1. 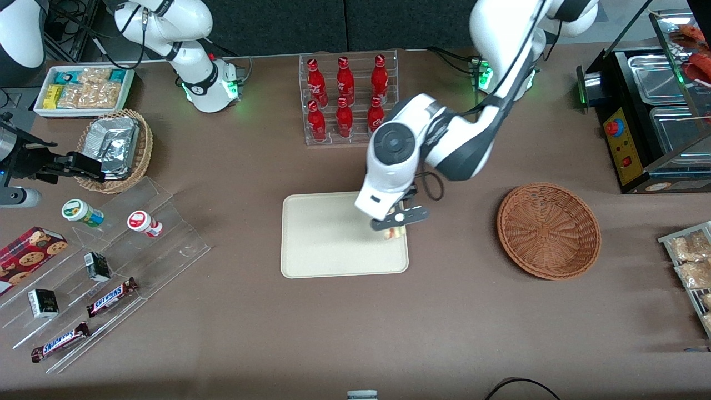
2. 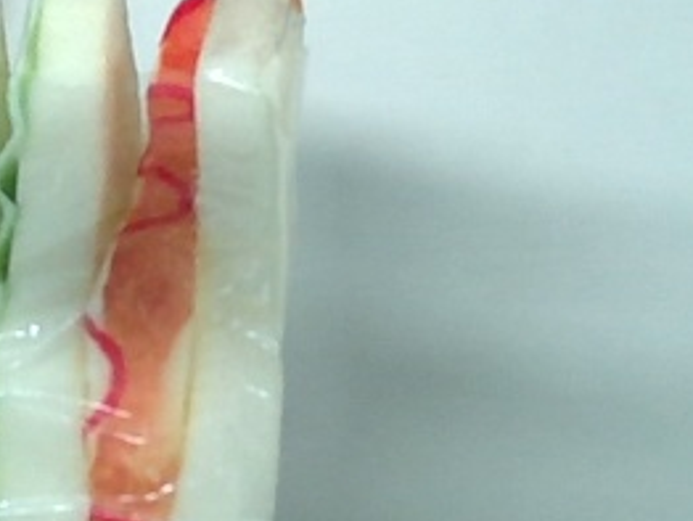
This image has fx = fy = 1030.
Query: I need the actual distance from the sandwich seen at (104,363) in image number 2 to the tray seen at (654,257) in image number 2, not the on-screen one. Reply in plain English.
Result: The actual distance between the sandwich seen at (104,363) in image number 2 and the tray seen at (654,257) in image number 2 is close to 11.5 inches.
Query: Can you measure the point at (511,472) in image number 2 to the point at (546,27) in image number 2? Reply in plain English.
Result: The vector from the point at (511,472) in image number 2 to the point at (546,27) in image number 2 has a length of 6.2 inches.
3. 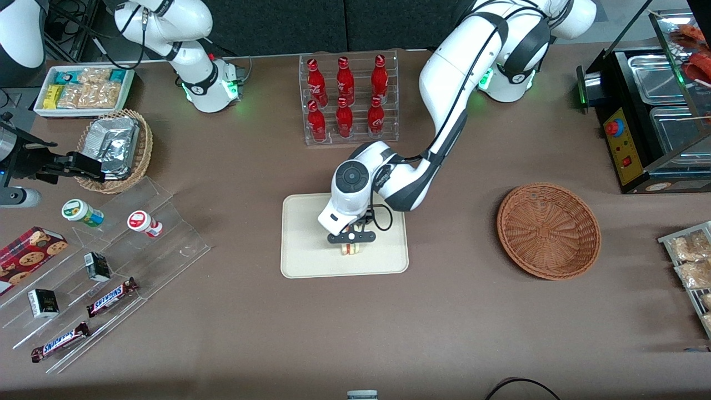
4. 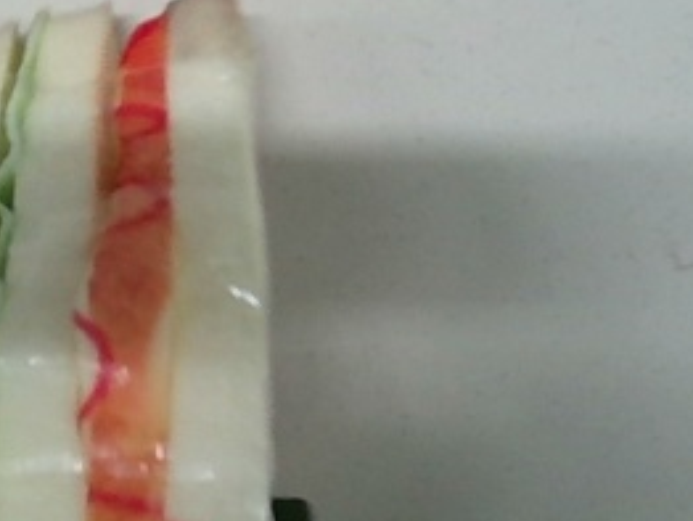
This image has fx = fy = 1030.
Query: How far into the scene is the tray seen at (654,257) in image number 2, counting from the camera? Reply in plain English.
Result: Seen from the camera, the tray seen at (654,257) in image number 2 lies at a depth of 14.5 inches.
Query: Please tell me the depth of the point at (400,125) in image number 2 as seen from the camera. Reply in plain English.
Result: The depth of the point at (400,125) in image number 2 is 13.6 inches.
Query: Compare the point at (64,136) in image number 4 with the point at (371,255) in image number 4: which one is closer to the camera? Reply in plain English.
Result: Measured from the camera, the closer of the point at (64,136) in image number 4 and the point at (371,255) in image number 4 is the point at (64,136) in image number 4.
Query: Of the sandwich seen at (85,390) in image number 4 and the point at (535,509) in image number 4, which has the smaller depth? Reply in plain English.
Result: Of the sandwich seen at (85,390) in image number 4 and the point at (535,509) in image number 4, the one in front from the camera's view is the sandwich seen at (85,390) in image number 4.
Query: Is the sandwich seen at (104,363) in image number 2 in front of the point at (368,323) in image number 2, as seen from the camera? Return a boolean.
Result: True
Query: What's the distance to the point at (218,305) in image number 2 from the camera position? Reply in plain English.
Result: The estimated depth of the point at (218,305) in image number 2 from the camera is 4.3 inches.
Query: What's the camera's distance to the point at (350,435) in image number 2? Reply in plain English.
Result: The camera's distance to the point at (350,435) in image number 2 comes out to 14.7 inches.
